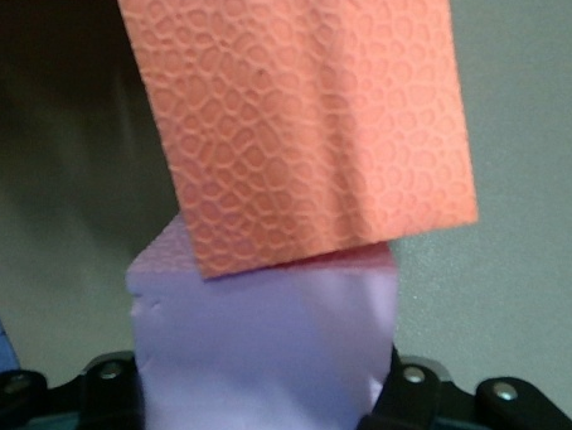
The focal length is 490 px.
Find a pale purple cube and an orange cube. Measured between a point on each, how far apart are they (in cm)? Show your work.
Pale purple cube: pixel (266, 351), depth ~ 10.8 cm
Orange cube: pixel (303, 93), depth ~ 9.1 cm
Offset in the image plane ~ 5.5 cm
Depth offset = 10.8 - 9.1 = 1.7 cm
Straight-line distance = sqrt(offset in the image plane**2 + depth offset**2) = sqrt(5.5**2 + 1.7**2) = 5.8 cm
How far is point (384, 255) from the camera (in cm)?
10.9
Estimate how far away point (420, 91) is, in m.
0.09
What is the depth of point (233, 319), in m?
0.11
